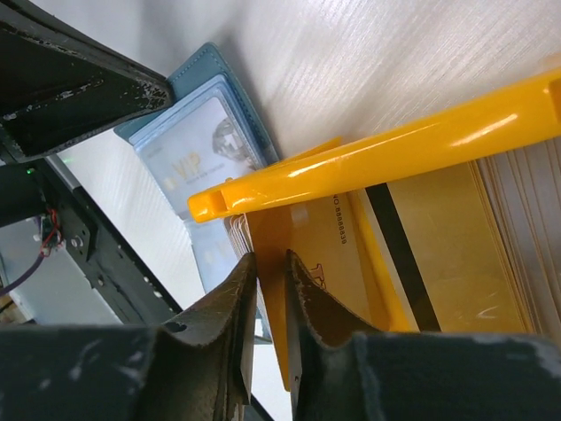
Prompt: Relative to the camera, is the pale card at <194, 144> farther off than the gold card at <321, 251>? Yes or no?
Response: yes

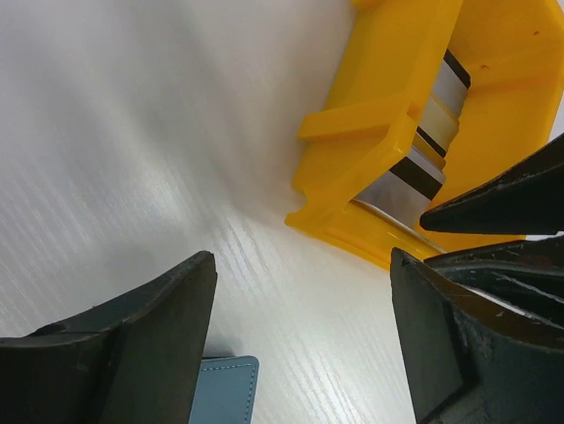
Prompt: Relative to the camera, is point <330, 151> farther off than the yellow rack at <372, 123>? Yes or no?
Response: yes

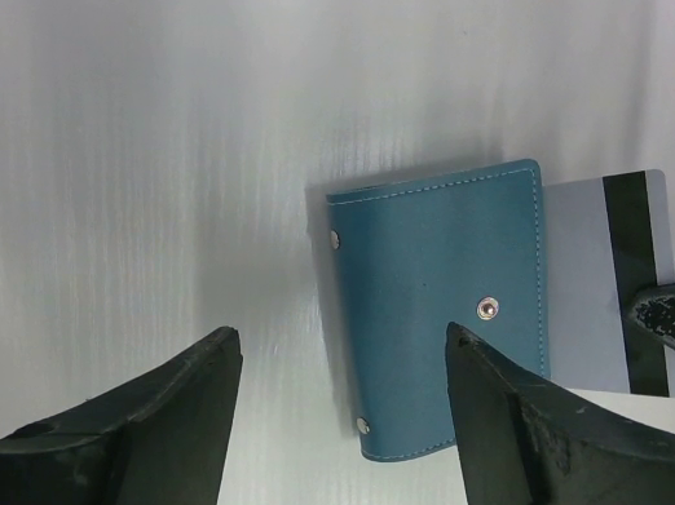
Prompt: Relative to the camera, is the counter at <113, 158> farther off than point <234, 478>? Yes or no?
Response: no

